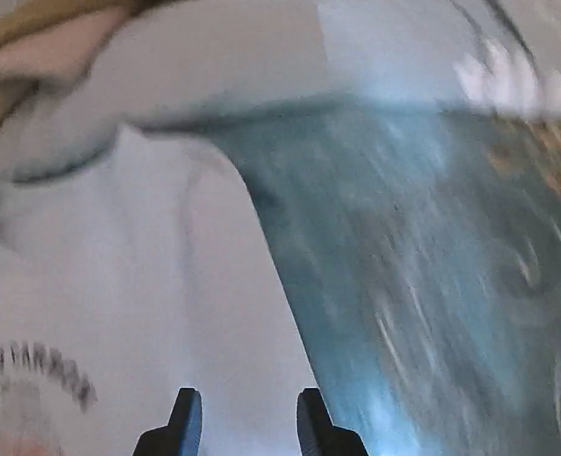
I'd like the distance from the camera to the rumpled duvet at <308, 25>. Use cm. It's roughly 27.2 cm from the lens.
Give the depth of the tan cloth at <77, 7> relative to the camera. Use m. Estimated at 0.272 m.
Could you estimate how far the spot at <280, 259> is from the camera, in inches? Depth: 8.6 in.
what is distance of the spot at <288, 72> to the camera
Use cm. The depth is 27.2 cm.
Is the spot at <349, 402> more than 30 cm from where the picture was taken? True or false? false
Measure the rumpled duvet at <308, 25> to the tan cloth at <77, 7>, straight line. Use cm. They're about 21.4 cm apart.
